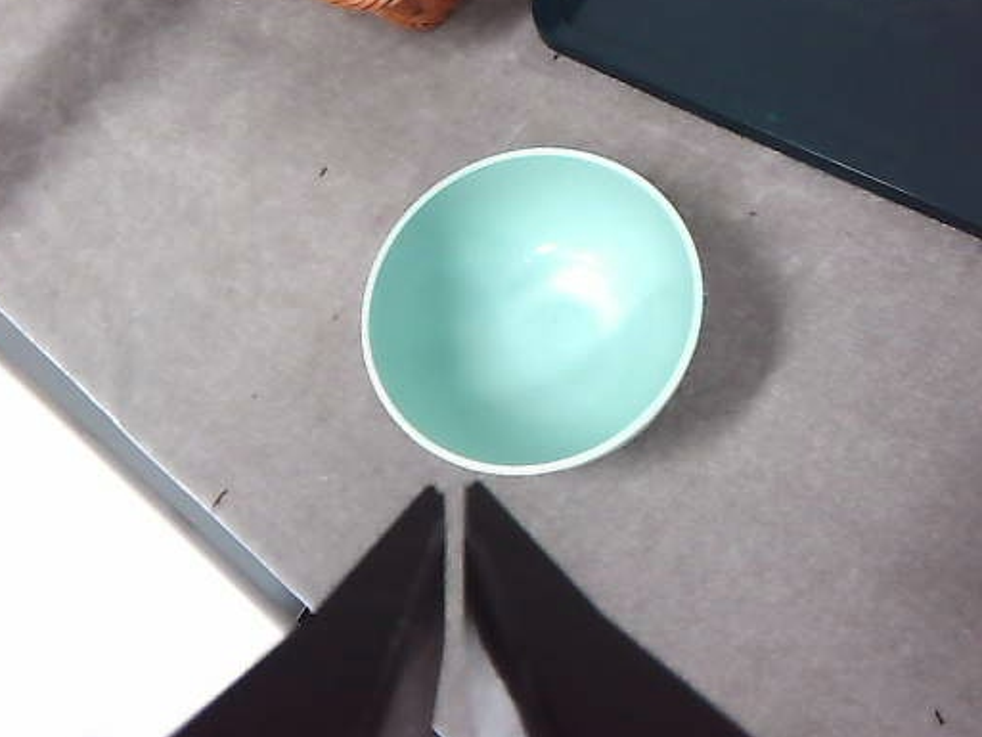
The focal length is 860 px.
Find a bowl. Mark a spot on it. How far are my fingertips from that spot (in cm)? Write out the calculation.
Where the fingertips would meet: pixel (456, 512), depth ≈ 12.3 cm
Bowl: pixel (535, 297), depth ≈ 35.1 cm
Forward = object depth - fingertip depth = 35.1 - 12.3 = 22.8 cm
Right of the fingertips ≈ 3.4 cm
Down from the fingertips ≈ -3.3 cm
Distance = sqrt(forward^2 + right^2 + down^2) = sqrt(22.8^2 + 3.4^2 + (-3.3)^2) = 23.3 cm
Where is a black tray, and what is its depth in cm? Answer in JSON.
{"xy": [841, 2], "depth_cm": 35.4}
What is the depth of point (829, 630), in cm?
28.0
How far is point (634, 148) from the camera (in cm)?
36.7
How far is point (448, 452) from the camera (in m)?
0.293
